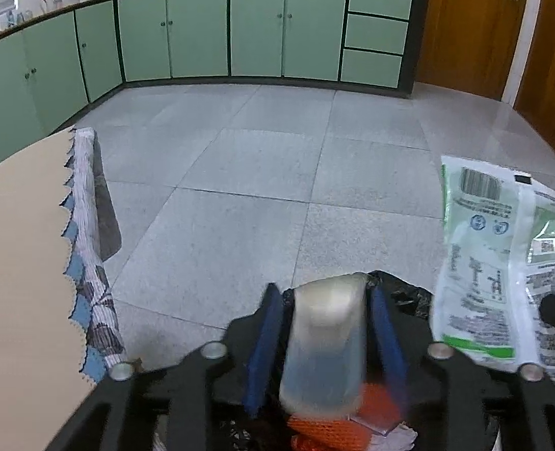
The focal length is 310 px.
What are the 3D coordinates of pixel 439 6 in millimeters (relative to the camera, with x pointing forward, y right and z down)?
(1695, 1149, -1670)

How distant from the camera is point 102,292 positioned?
16.5cm

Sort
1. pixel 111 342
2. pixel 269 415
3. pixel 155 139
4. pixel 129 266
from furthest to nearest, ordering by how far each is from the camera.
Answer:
pixel 155 139 > pixel 129 266 > pixel 269 415 > pixel 111 342

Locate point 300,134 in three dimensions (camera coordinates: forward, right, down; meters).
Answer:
(1.392, 0.101, -0.415)

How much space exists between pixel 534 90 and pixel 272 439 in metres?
2.804

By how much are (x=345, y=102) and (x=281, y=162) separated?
2.534 ft

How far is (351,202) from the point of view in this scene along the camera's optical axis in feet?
3.371

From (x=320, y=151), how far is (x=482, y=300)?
1195 mm

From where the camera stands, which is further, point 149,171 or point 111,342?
point 149,171

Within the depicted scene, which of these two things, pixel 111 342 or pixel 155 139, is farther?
pixel 155 139

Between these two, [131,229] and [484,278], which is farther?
[131,229]

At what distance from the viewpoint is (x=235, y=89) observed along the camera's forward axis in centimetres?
190.9

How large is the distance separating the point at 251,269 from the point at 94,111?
6.093 feet

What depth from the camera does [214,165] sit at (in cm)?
122.1

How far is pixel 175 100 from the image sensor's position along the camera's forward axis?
1826mm

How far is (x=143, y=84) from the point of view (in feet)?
6.935

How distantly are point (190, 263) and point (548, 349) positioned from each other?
83.9 centimetres

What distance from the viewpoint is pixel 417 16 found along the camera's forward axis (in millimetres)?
1401

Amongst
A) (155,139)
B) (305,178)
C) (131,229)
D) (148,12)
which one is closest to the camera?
(131,229)

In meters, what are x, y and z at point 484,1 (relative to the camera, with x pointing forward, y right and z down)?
(1.535, 1.505, -1.740)

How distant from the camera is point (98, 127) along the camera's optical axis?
5.331ft

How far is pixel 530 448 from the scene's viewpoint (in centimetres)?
3.9

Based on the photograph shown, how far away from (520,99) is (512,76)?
21.1 centimetres
